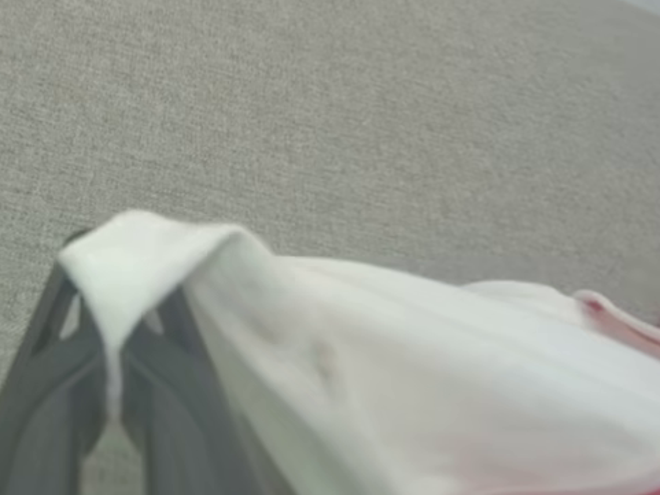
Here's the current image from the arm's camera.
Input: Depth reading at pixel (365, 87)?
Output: 0.262 meters.
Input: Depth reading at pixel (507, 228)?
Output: 0.243 meters.
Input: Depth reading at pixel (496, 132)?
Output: 0.278 meters.
